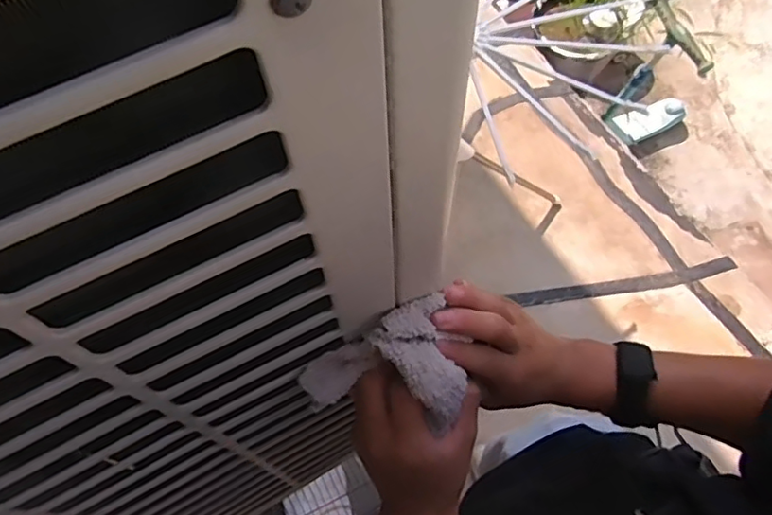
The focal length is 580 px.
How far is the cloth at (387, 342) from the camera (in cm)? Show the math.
Edge pixels: (297, 378), (467, 378)
Actual size ~ 9.9 cm
Size in pixels = 467 - 297 = 170 px
Distance from the camera = focal length * actual size / size in pixels = 580 * 9.9 / 170 = 33.8 cm
